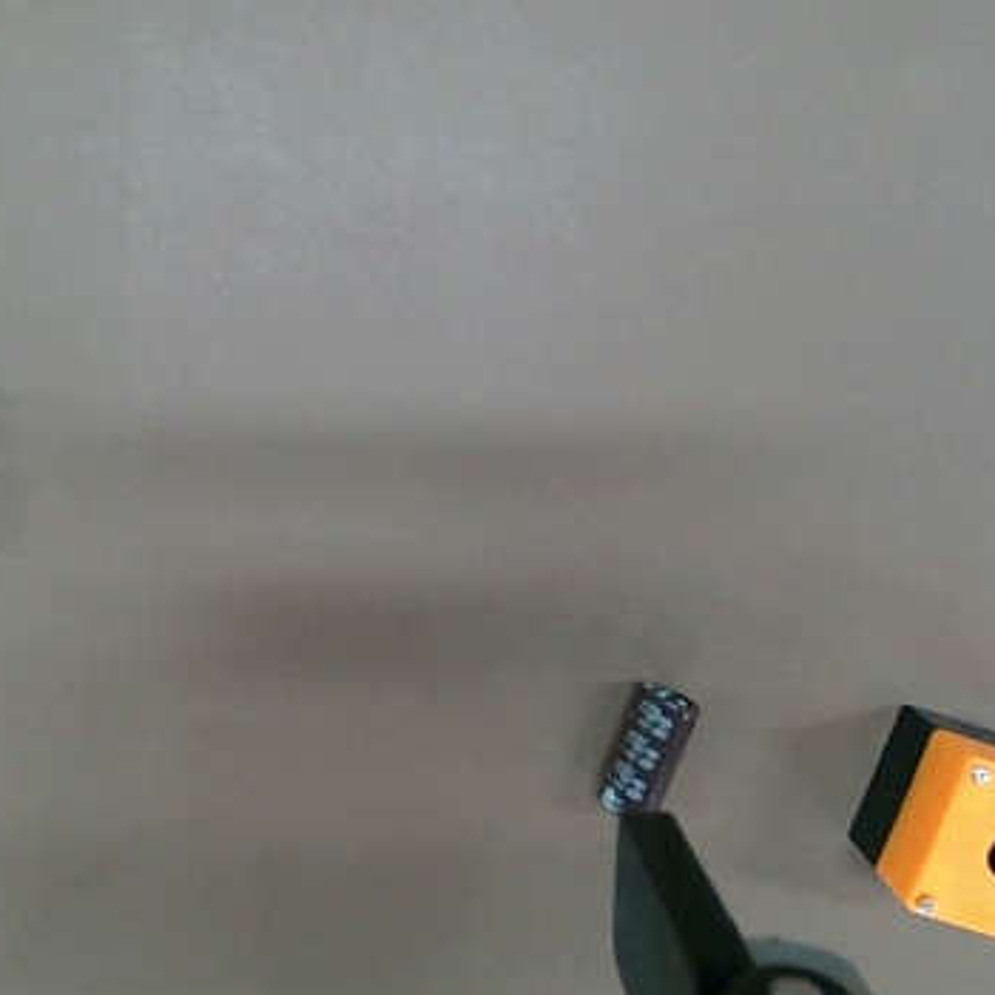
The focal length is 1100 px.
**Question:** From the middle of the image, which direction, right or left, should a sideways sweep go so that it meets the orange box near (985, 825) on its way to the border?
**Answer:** Right.

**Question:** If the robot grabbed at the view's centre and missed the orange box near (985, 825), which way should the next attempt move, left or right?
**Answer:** Right.

